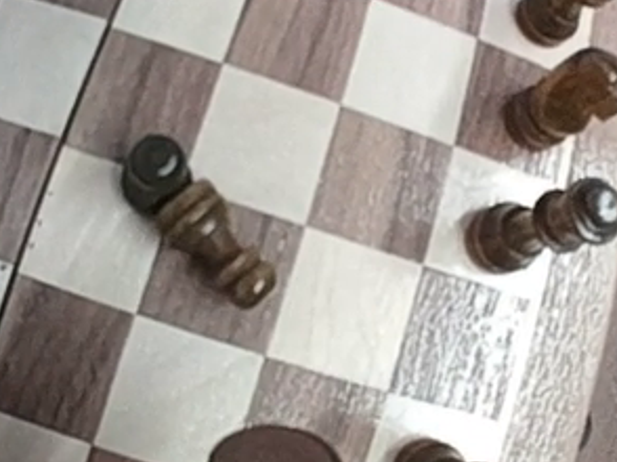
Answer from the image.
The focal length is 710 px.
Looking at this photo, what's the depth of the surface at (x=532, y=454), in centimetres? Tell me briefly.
The distance from the camera to the surface at (x=532, y=454) is 16.4 centimetres.
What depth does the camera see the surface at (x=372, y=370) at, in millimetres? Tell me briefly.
The surface at (x=372, y=370) lies at roughly 159 millimetres from the camera.
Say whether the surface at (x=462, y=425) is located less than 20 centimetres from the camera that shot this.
yes
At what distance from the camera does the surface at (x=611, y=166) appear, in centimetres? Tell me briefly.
The surface at (x=611, y=166) appears at a camera distance of 17.9 centimetres.
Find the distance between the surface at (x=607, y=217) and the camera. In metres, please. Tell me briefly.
The surface at (x=607, y=217) lies at roughly 0.123 metres from the camera.
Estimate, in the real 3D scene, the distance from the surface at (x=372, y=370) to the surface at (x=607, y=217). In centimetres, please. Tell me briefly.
The distance of the surface at (x=372, y=370) from the surface at (x=607, y=217) is about 6.4 centimetres.
